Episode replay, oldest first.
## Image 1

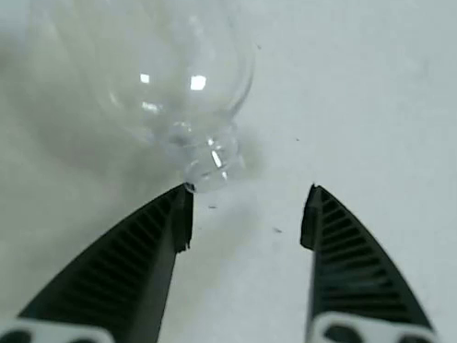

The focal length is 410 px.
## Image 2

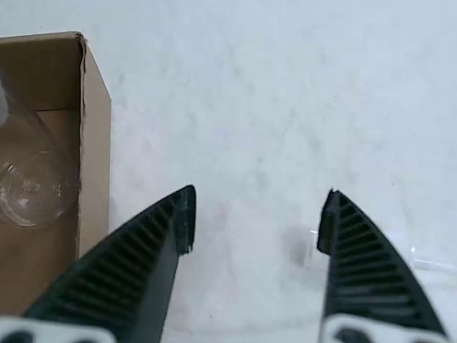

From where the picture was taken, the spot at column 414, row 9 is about 26 centimetres away.
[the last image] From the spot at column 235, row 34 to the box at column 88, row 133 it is 13 centimetres.
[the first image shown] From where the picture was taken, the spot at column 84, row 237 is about 13 centimetres away.
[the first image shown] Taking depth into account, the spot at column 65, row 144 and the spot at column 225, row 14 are 7 centimetres apart.
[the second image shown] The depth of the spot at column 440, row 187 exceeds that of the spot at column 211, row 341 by 3 centimetres.
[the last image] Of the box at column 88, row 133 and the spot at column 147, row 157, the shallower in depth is the box at column 88, row 133.
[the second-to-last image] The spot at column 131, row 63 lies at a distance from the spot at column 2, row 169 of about 5 centimetres.
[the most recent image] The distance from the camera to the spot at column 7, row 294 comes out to 19 centimetres.
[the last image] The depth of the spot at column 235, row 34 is 25 centimetres.
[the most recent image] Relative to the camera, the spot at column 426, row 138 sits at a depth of 22 centimetres.
